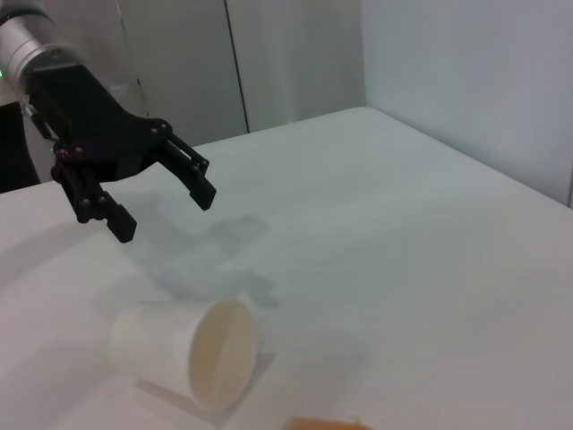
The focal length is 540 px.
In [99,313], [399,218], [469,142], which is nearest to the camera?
[99,313]

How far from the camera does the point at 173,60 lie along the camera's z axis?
72.74 inches

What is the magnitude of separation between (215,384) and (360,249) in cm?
21.6

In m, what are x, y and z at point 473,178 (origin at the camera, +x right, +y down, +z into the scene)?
(0.210, -0.044, 0.633)

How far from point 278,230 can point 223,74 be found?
1445 millimetres

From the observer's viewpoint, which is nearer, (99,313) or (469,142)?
(99,313)

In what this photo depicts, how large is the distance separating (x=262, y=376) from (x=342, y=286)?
0.392ft

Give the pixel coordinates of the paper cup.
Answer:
(192, 355)

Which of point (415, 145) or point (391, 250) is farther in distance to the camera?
point (415, 145)

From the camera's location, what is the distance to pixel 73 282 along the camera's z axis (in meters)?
0.521

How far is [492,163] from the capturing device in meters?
0.660

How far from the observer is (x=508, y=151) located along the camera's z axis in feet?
2.064

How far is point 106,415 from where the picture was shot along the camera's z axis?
379 millimetres

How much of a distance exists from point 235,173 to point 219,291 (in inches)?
9.72

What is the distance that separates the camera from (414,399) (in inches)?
14.48

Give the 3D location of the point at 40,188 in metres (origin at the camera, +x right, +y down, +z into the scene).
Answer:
(-0.328, -0.036, 0.712)

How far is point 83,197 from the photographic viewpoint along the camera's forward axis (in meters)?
0.361

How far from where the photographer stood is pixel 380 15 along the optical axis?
782 mm
